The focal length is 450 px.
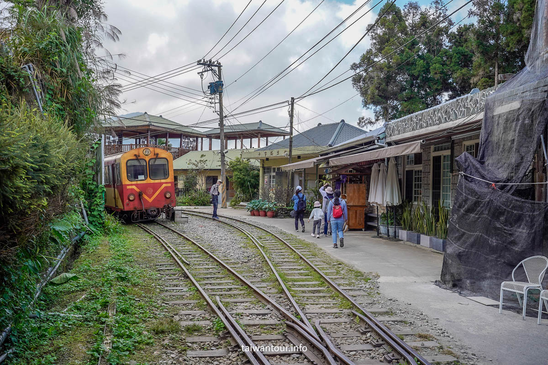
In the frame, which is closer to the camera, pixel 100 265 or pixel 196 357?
pixel 196 357

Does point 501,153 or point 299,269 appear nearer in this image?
point 501,153

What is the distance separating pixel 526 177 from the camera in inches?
303

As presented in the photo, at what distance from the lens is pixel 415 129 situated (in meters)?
12.8

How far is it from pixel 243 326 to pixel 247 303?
114 centimetres

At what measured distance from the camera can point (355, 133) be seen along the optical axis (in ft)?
96.8

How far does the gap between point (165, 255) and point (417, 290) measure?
623 cm

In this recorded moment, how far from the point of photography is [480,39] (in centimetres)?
2275

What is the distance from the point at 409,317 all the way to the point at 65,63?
893 centimetres

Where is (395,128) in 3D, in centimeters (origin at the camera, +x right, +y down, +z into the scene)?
(386, -172, 1416)

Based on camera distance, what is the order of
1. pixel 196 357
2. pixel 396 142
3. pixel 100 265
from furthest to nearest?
pixel 396 142 > pixel 100 265 > pixel 196 357

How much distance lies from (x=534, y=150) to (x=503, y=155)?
2.04 feet

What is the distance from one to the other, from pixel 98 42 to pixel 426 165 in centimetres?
1581

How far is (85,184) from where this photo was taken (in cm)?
1359

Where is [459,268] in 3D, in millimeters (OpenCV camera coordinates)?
(3206, 1479, 7711)

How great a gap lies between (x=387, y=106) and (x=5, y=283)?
27.9m

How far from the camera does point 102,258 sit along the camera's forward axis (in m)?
10.1

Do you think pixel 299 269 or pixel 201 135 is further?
pixel 201 135

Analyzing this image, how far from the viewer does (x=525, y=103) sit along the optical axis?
7.14m

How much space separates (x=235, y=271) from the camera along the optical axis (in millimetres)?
9305

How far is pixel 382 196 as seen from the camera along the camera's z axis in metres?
14.5

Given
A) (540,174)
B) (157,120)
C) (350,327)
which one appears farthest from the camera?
(157,120)

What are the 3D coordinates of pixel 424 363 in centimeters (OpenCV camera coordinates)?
(154, 185, 457)
